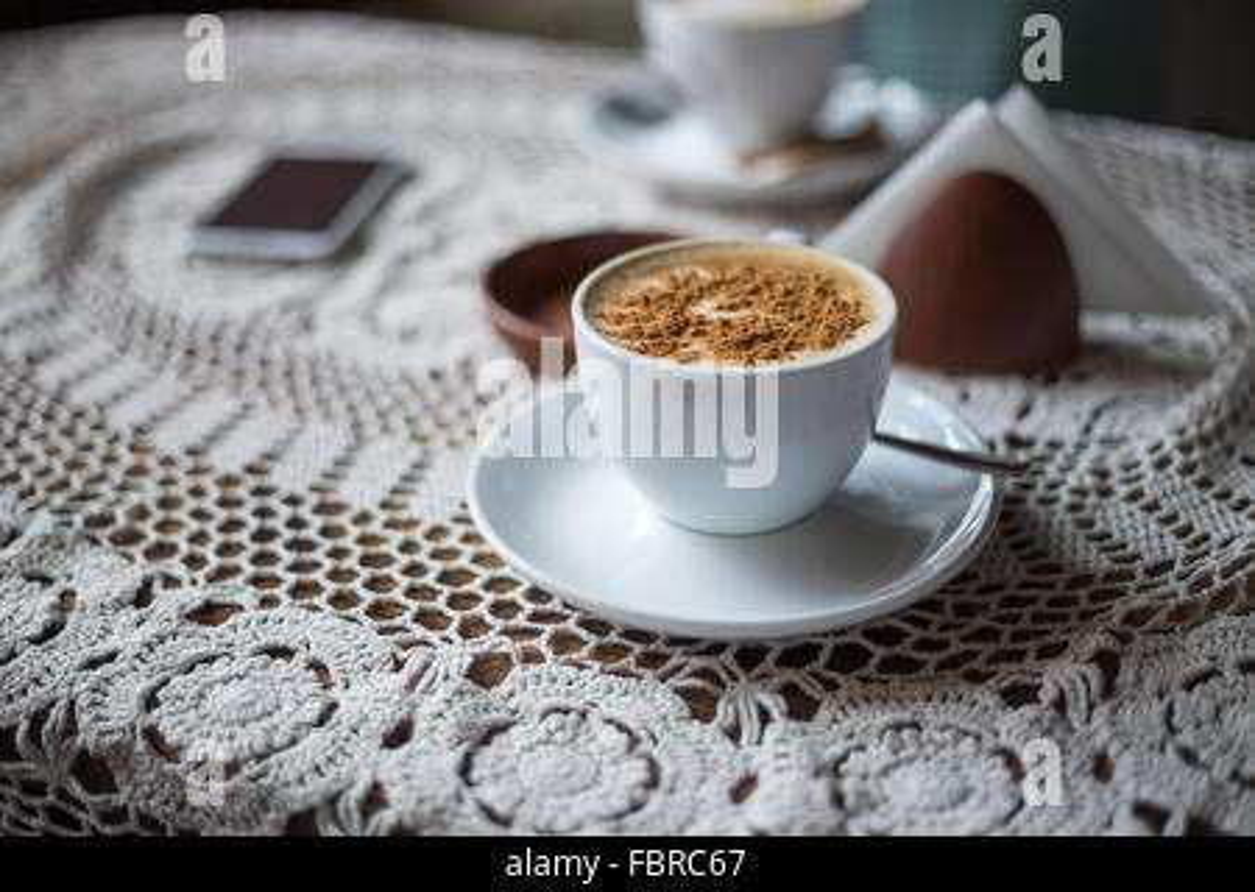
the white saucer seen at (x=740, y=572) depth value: 0.545 m.
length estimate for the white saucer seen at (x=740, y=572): 0.148 m.
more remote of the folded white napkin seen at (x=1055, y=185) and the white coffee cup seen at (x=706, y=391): The folded white napkin.
